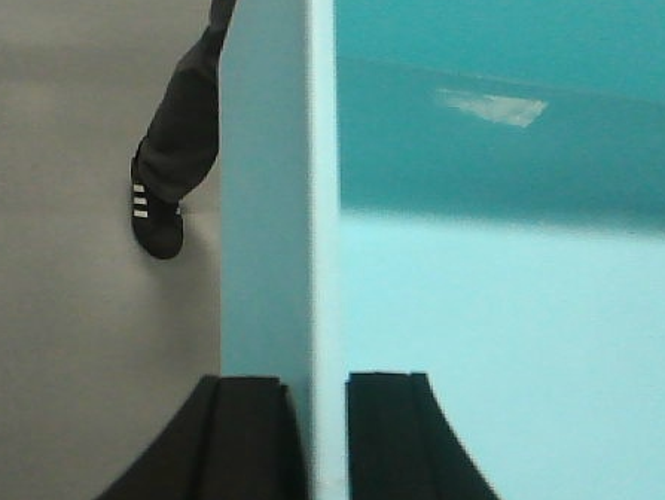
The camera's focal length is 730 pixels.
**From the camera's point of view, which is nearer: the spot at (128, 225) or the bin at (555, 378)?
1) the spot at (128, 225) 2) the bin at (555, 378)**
2) the bin at (555, 378)

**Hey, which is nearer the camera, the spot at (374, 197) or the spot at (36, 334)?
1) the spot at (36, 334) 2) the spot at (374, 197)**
2) the spot at (374, 197)

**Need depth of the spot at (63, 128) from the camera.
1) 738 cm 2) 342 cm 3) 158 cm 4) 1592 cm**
3) 158 cm

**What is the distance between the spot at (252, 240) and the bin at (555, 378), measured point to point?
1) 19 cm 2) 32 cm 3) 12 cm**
3) 12 cm

